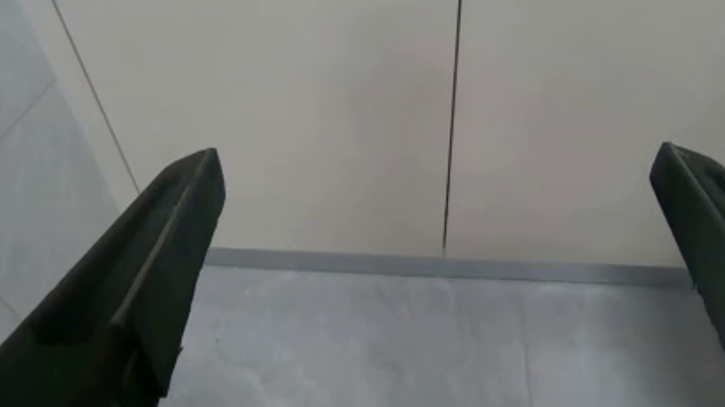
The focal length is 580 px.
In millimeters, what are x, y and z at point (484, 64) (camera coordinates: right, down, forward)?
(130, -149, 605)

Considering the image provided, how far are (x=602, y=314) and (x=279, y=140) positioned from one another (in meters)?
0.565

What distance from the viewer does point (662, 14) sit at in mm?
540

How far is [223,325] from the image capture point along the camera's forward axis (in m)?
0.920

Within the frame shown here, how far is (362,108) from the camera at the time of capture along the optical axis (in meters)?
0.666

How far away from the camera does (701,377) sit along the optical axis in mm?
792

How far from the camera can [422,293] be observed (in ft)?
3.084

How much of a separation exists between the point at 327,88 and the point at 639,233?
463 mm

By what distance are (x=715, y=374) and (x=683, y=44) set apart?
504 mm

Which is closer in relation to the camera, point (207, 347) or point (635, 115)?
point (635, 115)

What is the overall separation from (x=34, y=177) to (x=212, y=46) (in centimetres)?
24.4

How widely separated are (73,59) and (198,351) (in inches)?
17.89

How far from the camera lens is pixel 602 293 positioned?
0.908 meters

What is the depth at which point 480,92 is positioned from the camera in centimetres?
63.2

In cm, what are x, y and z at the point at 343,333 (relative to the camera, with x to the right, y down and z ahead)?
(-2.9, 20.2, 89.6)

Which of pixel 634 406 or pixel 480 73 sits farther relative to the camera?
pixel 634 406

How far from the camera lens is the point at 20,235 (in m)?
0.635

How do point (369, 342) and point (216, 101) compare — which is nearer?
point (216, 101)

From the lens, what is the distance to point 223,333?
90.9 cm

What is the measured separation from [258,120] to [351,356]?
386 mm

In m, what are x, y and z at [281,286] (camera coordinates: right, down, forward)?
(-0.133, 0.138, 0.971)
